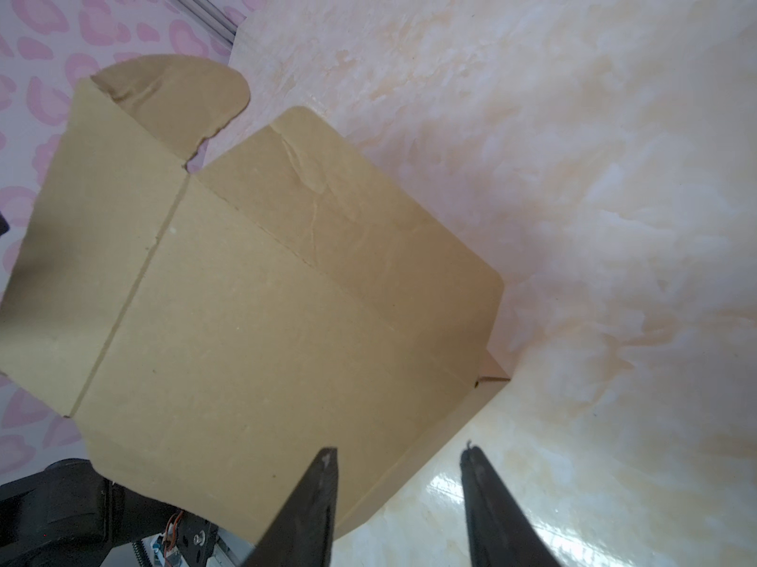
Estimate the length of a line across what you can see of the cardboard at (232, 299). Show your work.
Real size ~ 20.8 cm
Endpoints: (92, 460), (360, 154)
Apparent size = sqrt((360 - 92)**2 + (460 - 154)**2) = 407 px
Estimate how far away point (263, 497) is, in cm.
17.5
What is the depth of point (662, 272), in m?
0.160
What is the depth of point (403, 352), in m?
0.145
